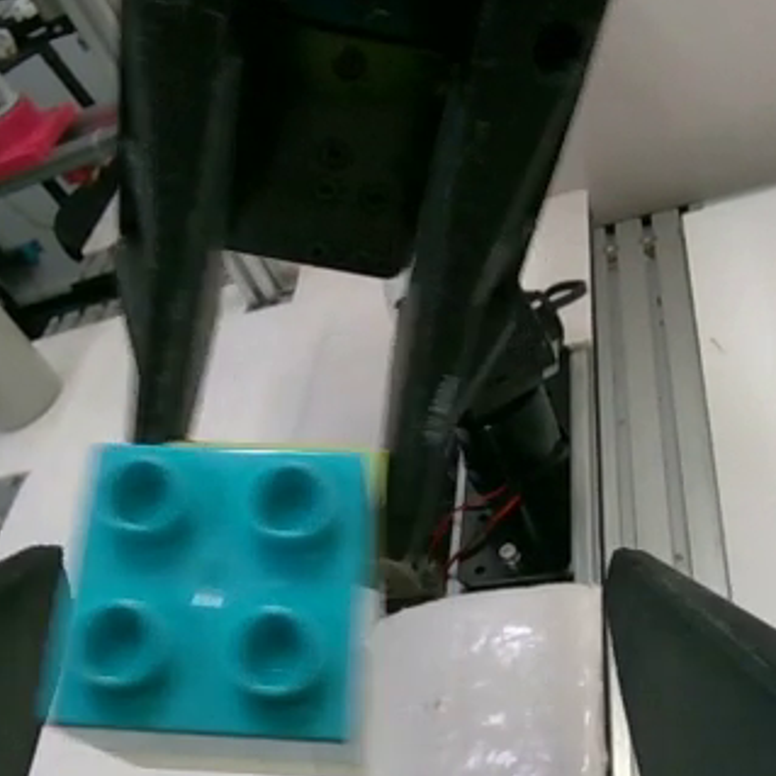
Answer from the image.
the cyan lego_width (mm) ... 30
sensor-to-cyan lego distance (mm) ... 97
